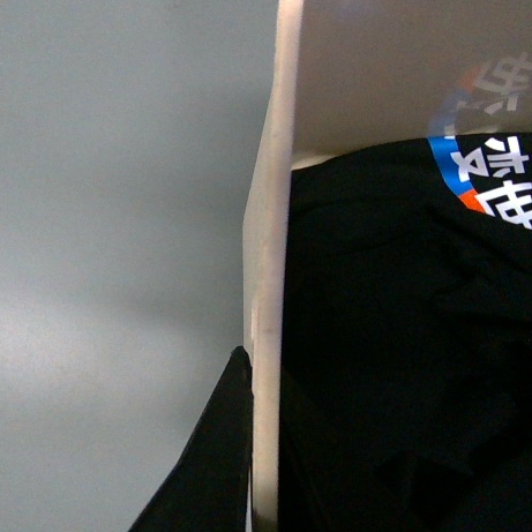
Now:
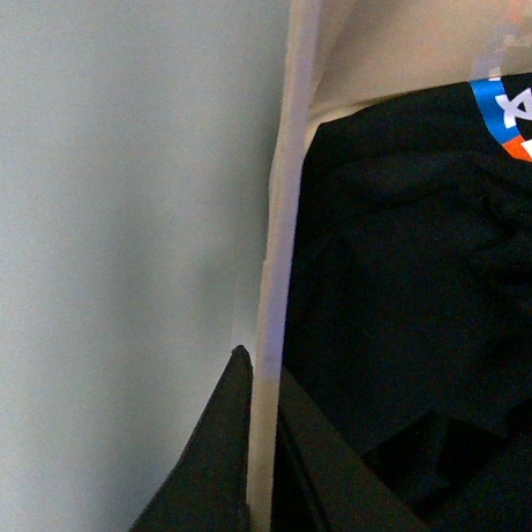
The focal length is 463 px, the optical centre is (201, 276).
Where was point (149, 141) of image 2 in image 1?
[139, 253]
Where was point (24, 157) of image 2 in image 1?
[26, 256]
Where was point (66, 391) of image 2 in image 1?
[39, 478]
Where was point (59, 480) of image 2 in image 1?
out of view
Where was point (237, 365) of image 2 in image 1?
on the gripper
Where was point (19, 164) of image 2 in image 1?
[20, 262]
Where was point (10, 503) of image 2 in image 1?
out of view
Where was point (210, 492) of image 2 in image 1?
on the gripper
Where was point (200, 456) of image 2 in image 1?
on the gripper
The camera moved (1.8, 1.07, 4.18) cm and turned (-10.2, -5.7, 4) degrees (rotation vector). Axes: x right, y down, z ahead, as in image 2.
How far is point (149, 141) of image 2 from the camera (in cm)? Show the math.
Match in image 1: (139, 253)
Lens distortion: small
Corrected for the turn = (139, 253) rotated by (10.2, 5.7, -4) degrees = (180, 172)
Disparity in x = 180 - 149 = 31 px
Pixels from centre = 180 - 201 = -21 px
Depth = (focal length * move right - pixels from centre * move ahead) / disparity = (463 * 1.8 - (-21) * 4.18) / 31 = (833.4 - (-87.78)) / 31 = 921.18 / 31 = 29.7 cm
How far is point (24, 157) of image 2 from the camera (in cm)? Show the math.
Match in image 1: (26, 256)
Lens distortion: small
Corrected for the turn = (26, 256) rotated by (10.2, 5.7, -4) degrees = (70, 185)
Disparity in x = 70 - 24 = 46 px
Pixels from centre = 70 - 201 = -131 px
Depth = (focal length * move right - pixels from centre * move ahead) / disparity = (463 * 1.8 - (-131) * 4.18) / 46 = (833.4 - (-547.58)) / 46 = 1380.98 / 46 = 30.0 cm
